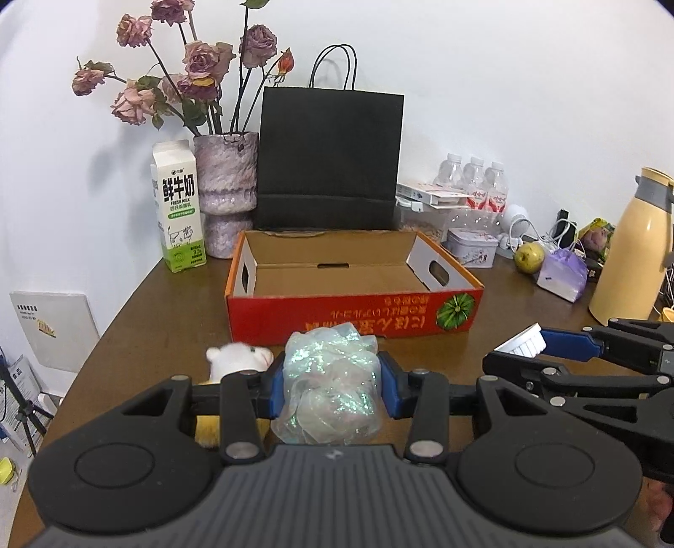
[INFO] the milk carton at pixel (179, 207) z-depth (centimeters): 49.0
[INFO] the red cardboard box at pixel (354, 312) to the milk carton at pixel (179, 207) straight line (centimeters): 35.9
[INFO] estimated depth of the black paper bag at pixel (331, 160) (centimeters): 53.5
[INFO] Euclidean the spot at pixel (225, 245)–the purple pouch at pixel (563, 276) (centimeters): 68.2
